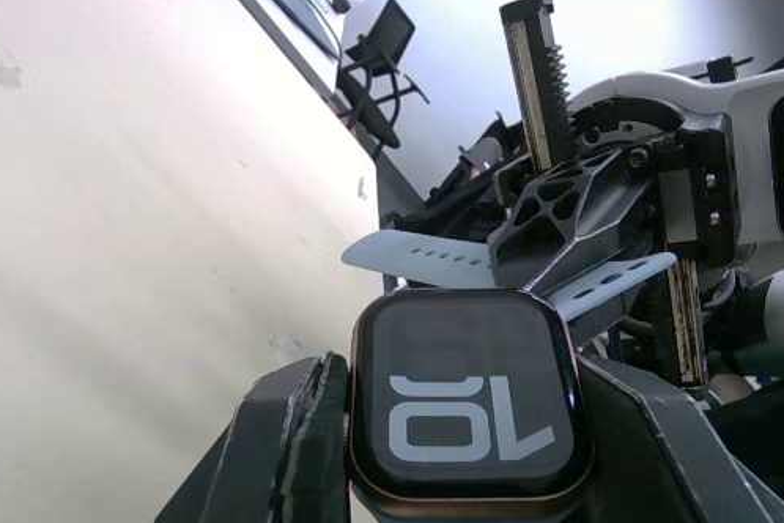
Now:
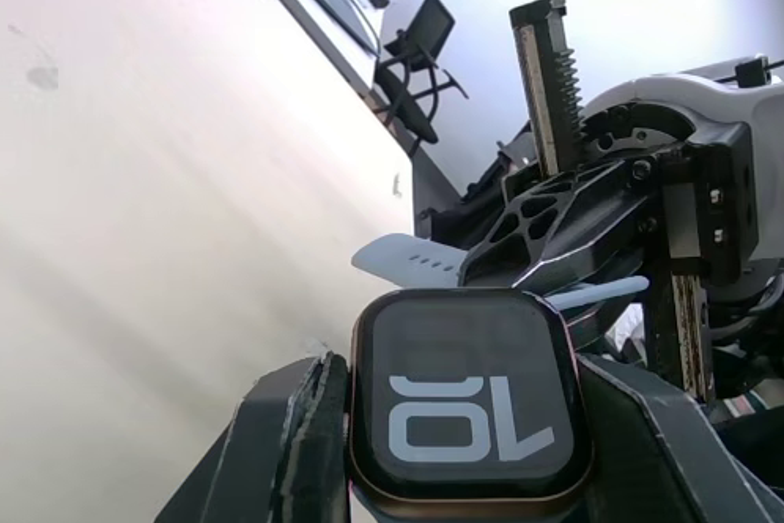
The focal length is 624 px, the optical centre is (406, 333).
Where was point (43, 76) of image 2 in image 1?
[5, 75]
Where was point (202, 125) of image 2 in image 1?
[168, 127]
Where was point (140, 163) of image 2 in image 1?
[107, 164]
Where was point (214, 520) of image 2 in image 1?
on the gripper
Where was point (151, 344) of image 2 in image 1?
[124, 344]
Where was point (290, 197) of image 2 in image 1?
[257, 199]
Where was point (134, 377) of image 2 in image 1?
[107, 377]
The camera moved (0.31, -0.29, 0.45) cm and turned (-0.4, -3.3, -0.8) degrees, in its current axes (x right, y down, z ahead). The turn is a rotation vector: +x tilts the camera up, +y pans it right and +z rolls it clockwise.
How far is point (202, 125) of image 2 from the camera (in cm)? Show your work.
Same point in image 1: (168, 127)
Lens distortion: small
With the camera's turn undone = (168, 127) rotated by (0.4, 3.3, 0.8) degrees = (211, 123)
Disparity in x = 211 - 202 = 9 px, too small to triangulate
Estimated depth: about 35.4 cm
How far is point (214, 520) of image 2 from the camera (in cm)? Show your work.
Same point in image 1: it moves with the camera, so can't triangulate
Estimated depth: about 6.2 cm
